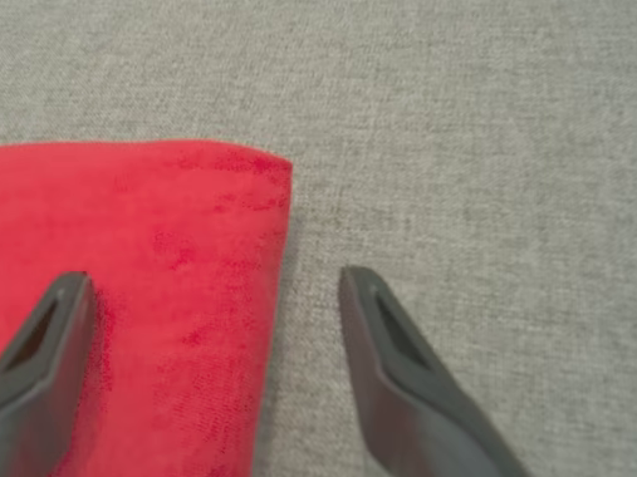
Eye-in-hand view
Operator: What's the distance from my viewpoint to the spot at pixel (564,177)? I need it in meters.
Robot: 0.149 m.
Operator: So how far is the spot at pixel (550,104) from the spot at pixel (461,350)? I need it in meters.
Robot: approx 0.072 m
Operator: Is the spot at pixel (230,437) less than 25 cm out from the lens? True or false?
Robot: true
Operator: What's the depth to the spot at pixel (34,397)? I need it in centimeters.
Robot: Maybe 7.6 cm.
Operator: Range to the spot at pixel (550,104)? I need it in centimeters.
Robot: 16.3 cm, roughly.
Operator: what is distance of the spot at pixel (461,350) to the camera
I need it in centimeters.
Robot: It's about 12.5 cm away.
